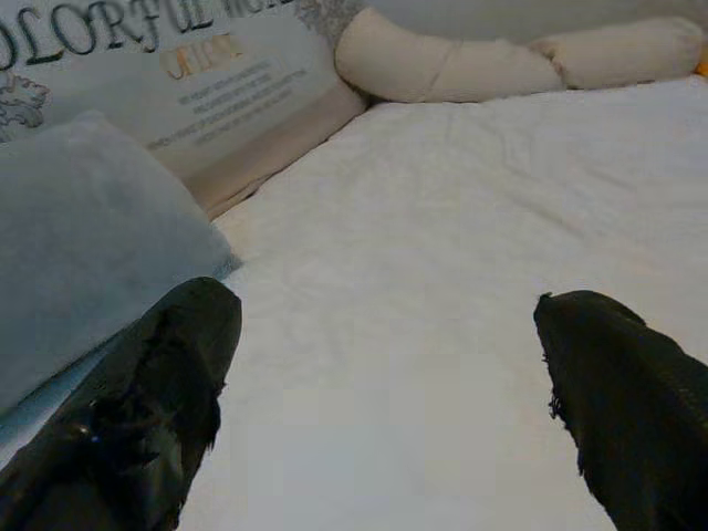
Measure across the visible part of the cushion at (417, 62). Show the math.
Real size ~ 45.9 cm
Edge pixels: (339, 43), (535, 92)
Size in the image = sqrt((535 - 339)**2 + (92 - 43)**2) = 202 px
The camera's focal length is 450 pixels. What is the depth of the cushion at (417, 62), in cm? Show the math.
Distance from the camera = focal length * real size / size in the image = 450 * 45.9 / 202 = 102.3 cm
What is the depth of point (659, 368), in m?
0.07
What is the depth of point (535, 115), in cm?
84.7
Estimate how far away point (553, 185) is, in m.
0.61
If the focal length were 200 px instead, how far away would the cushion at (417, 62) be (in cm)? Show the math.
Distance from the camera = focal length * real size / size in the image = 200 * 45.9 / 202 = 45.4 cm
